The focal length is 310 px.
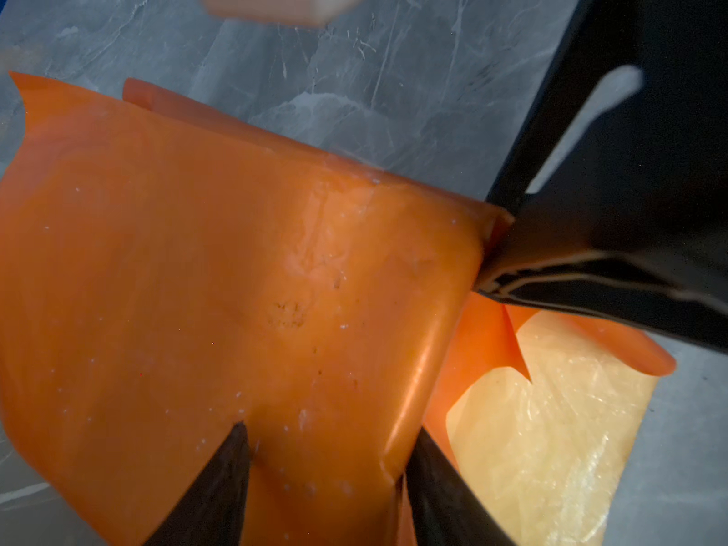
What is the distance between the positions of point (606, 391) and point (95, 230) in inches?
8.93

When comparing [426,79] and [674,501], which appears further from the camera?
[426,79]

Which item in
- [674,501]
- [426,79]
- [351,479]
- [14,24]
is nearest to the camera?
[351,479]

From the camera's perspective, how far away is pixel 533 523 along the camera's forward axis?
142 millimetres

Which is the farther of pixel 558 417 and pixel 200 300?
pixel 558 417

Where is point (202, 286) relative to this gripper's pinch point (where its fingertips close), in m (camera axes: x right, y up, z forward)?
(-0.046, 0.044, 0.006)

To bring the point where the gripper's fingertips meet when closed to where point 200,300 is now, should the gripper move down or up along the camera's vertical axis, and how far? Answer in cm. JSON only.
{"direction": "up", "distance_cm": 4.0}

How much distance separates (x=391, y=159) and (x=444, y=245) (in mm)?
95

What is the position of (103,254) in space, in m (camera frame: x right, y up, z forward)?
(-0.105, 0.007, 0.111)

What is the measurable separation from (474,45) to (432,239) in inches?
5.53

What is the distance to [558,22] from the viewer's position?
0.171 meters

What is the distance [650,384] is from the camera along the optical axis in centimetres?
14.5

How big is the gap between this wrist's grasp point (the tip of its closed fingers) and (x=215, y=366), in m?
0.043

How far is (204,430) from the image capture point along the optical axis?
9.2 centimetres

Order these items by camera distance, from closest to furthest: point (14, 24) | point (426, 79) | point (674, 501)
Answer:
point (674, 501)
point (426, 79)
point (14, 24)

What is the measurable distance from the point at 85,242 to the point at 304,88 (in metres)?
0.144

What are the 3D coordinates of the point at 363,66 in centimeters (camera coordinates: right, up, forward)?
(-0.2, 11.7, 18.3)

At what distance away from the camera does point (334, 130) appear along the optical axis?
0.592 ft

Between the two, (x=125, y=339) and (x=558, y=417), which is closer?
(x=125, y=339)

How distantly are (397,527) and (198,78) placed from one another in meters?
0.256

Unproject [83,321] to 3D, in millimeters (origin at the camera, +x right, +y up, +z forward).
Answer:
(-107, -17, 106)

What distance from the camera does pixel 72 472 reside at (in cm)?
9.4

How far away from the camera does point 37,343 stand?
10.7cm

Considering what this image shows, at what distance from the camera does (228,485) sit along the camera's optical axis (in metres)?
0.064

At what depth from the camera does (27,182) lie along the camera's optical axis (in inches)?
4.86

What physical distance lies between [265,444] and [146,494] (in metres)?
0.042

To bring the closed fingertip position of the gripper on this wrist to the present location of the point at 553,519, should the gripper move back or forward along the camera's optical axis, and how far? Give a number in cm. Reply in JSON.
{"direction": "forward", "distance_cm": 4.7}
